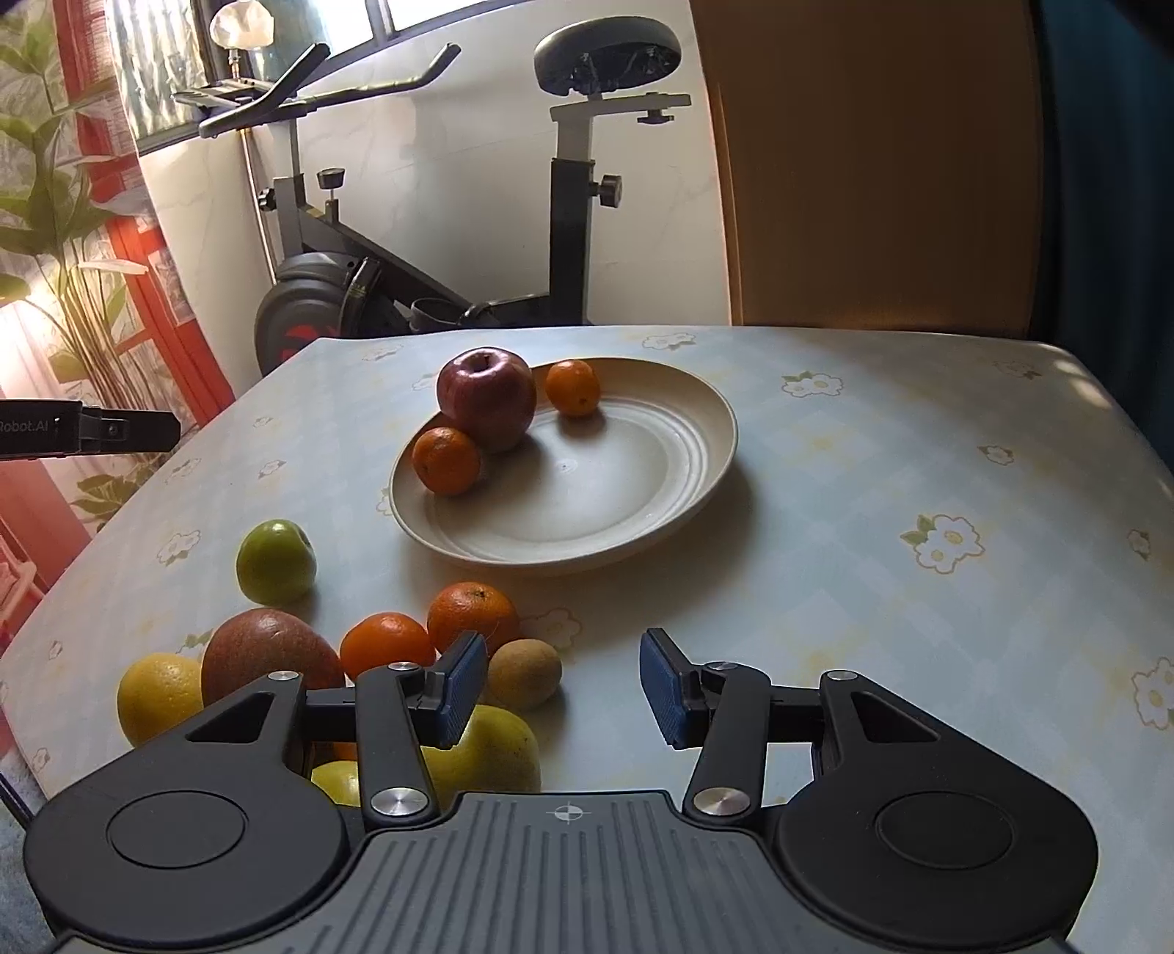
which direction does the lemon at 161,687 need to be dragged to reach the cream plate at 588,492, right or left?
A: right
B: left
A

Is the width of the red apple under 100 mm?
A: No
B: Yes
B

Using the lemon as the anchor, say whether the red apple is right or left of it in the image.
A: right
B: left
A

The cream plate at 588,492 is fixed. To meet it, should the lemon go farther from the camera or closer to the camera? Select one of those two.
A: closer
B: farther
B

